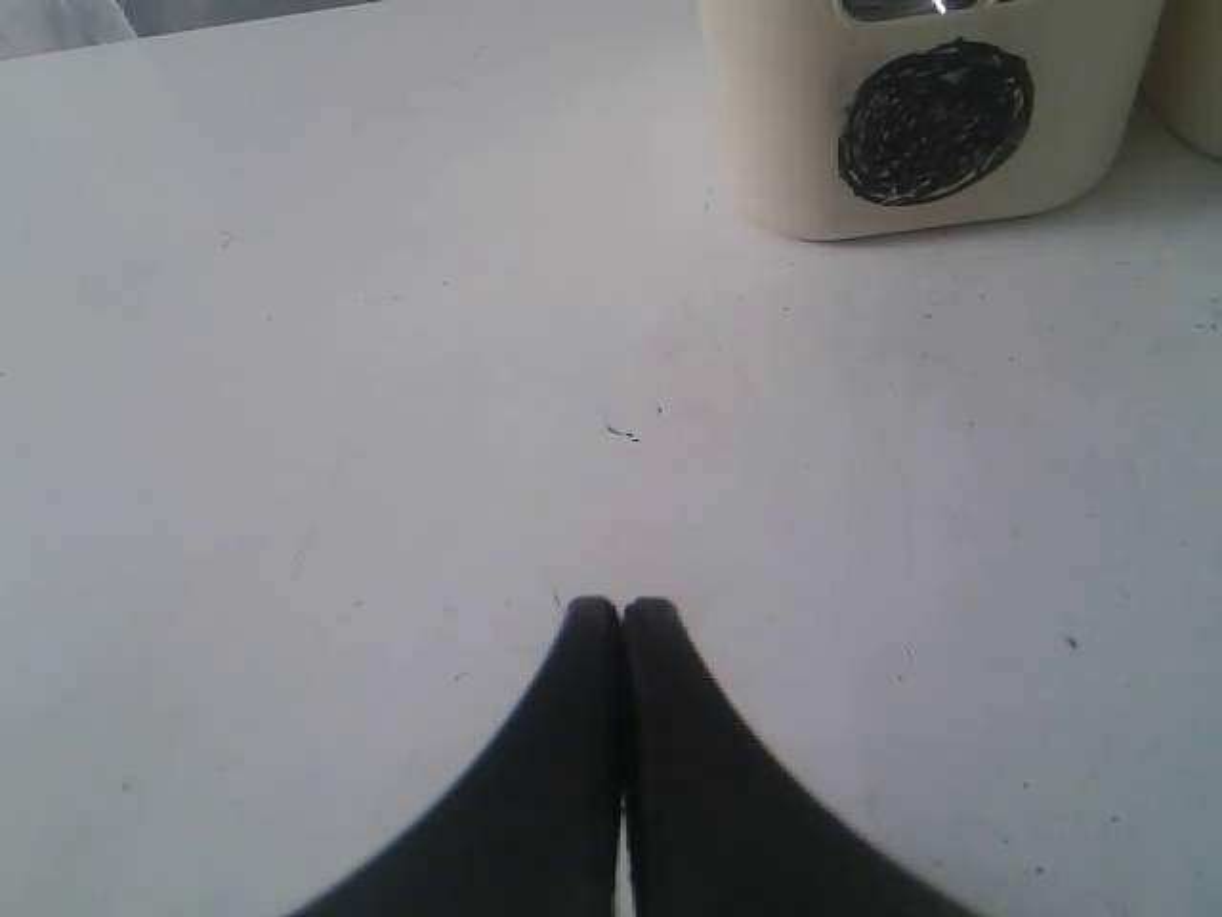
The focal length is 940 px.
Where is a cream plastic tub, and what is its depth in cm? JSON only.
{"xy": [986, 113], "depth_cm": 32.7}
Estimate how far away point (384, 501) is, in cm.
31.4
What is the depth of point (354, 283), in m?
0.41
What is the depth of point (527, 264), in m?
0.40
